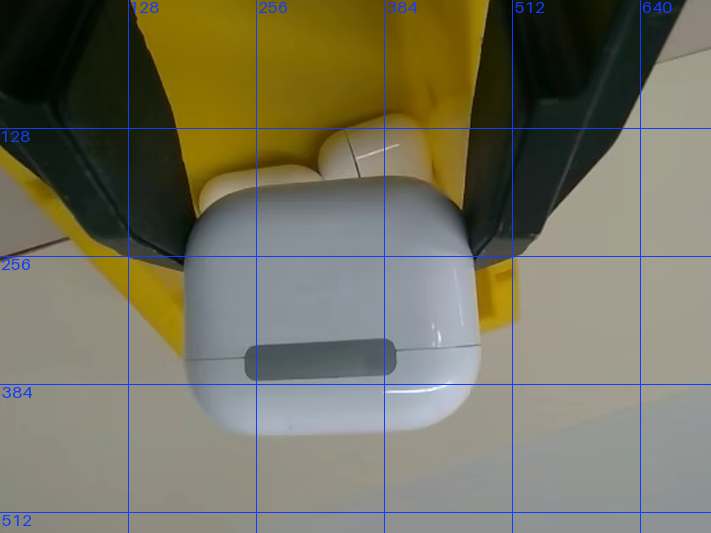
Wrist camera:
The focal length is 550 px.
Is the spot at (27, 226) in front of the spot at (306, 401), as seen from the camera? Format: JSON {"estimate": false}
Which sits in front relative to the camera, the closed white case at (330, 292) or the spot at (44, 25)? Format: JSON {"estimate": "spot at (44, 25)"}
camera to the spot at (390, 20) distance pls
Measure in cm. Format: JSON {"estimate_cm": 18.0}
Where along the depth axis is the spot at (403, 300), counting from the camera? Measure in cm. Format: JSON {"estimate_cm": 8.4}
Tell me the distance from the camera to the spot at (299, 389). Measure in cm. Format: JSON {"estimate_cm": 8.5}
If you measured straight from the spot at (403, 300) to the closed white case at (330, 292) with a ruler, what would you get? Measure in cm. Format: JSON {"estimate_cm": 1.2}
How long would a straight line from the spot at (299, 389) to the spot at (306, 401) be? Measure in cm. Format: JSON {"estimate_cm": 0.2}
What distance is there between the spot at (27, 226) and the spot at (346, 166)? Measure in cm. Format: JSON {"estimate_cm": 13.2}
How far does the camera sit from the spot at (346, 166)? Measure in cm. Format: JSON {"estimate_cm": 19.4}
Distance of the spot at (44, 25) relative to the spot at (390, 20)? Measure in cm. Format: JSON {"estimate_cm": 13.4}
